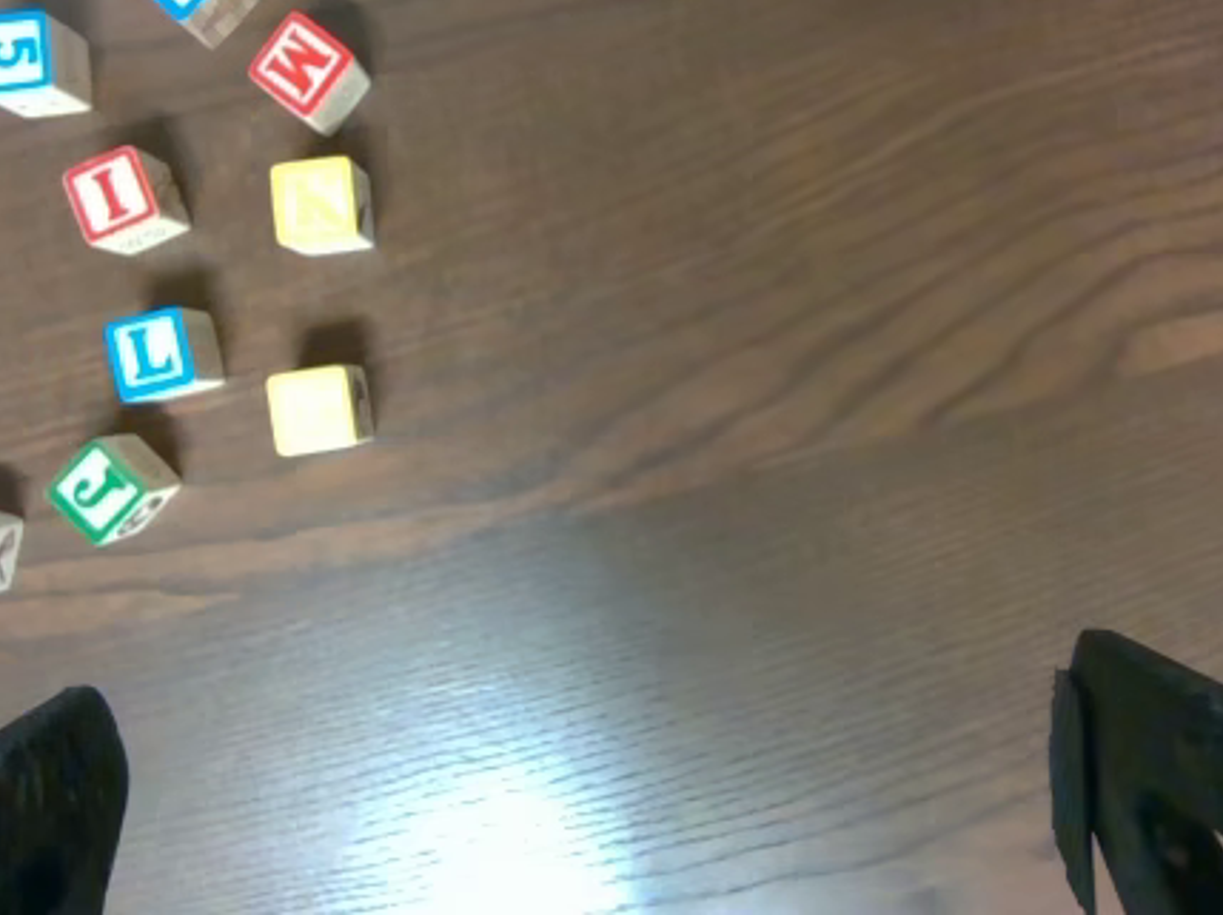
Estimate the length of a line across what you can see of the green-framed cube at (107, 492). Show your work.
True size ≈ 3.8 cm
Opposite edges: (75, 525), (150, 451)
Apparent size = √((150 - 75)² + (525 - 451)²) = 105 px
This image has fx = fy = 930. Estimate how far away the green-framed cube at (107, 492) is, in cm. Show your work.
Depth = focal length × true size / apparent size = 930 × 3.8 / 105 = 33.7 cm
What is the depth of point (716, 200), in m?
0.370
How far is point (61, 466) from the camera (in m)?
0.382
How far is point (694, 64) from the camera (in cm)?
37.0
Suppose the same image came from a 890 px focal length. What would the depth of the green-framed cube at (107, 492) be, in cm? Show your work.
Depth = focal length × true size / apparent size = 890 × 3.8 / 105 = 32.2 cm
